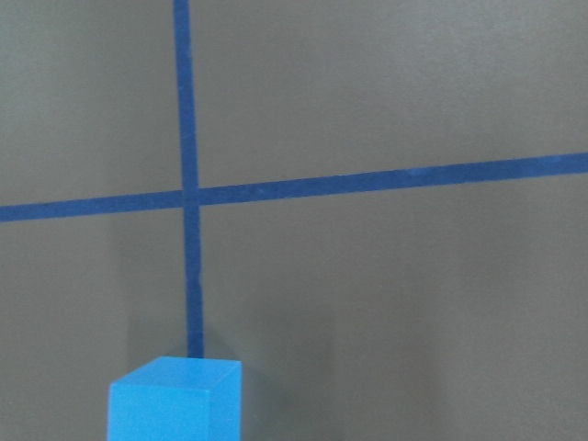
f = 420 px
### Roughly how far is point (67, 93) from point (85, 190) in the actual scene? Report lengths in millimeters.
63

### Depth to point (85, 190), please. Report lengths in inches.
10.2

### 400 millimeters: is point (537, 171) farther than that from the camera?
no

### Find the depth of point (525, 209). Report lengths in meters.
0.212

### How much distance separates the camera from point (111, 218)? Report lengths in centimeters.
25.4

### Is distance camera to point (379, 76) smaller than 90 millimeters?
no

